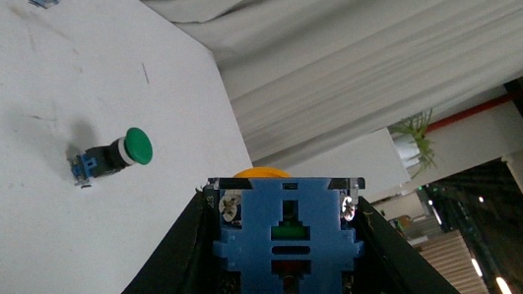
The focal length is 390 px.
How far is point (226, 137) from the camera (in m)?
0.843
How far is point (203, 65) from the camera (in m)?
0.888
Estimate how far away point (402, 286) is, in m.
0.069
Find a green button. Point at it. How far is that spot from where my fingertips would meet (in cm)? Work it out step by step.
Where the fingertips would meet: pixel (274, 194), depth ≈ 10.2 cm
Green button: pixel (137, 141), depth ≈ 37.6 cm
Forward = object depth - fingertip depth = 37.6 - 10.2 = 27.4 cm
Right of the fingertips ≈ -10.7 cm
Down from the fingertips ≈ 0.7 cm
Total distance = sqrt(forward^2 + right^2 + down^2) = sqrt(27.4^2 + (-10.7)^2 + 0.7^2) = 29.4 cm
